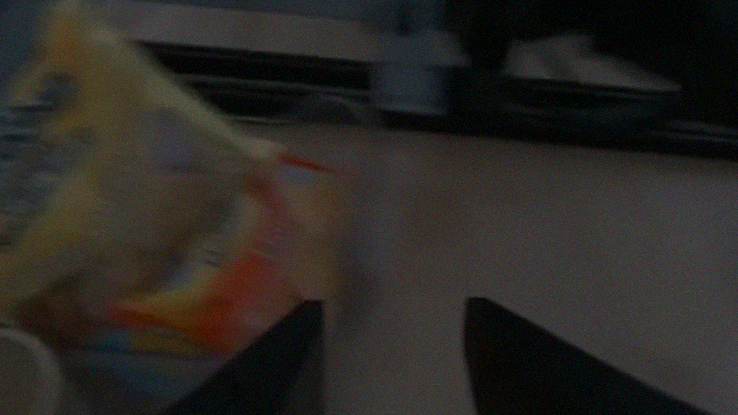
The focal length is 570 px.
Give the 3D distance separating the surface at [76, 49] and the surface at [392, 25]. about 36.3 centimetres
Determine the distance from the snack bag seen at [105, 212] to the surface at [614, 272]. about 33.4 centimetres
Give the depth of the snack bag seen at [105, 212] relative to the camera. about 25.1 centimetres
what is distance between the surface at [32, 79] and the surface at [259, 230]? about 12.0 centimetres
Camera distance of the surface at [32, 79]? about 23.7 centimetres
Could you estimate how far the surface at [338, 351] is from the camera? about 33.8 centimetres
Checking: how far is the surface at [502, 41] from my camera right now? about 46.6 centimetres
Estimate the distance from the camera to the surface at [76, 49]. about 25.0 centimetres
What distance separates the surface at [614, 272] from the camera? about 40.6 centimetres
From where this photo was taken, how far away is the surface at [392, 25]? about 56.0 centimetres
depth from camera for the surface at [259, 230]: about 27.6 centimetres
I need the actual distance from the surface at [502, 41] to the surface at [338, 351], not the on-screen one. about 28.4 centimetres
